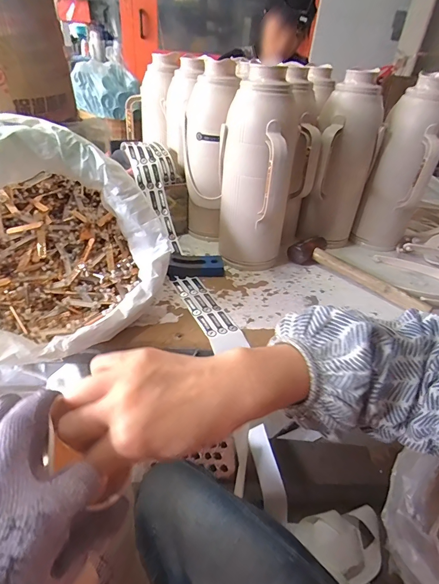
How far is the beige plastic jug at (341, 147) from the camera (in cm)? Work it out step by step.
Opposite edges: (370, 69), (327, 247)
Actual size across the line of sight ≈ 39.1 cm
Size in the image = √((370 - 327)² + (247 - 69)²) = 183 px
Focal length ≈ 340 px
Depth = focal length · actual size / size in the image = 340 · 39.1 / 183 = 72.6 cm
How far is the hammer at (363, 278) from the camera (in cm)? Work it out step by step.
Opposite edges: (291, 245), (438, 307)
Actual size across the line of sight ≈ 32.8 cm
Size in the image = √((438 - 291)² + (307 - 245)²) = 160 px
Depth = focal length · actual size / size in the image = 340 · 32.8 / 160 = 69.7 cm
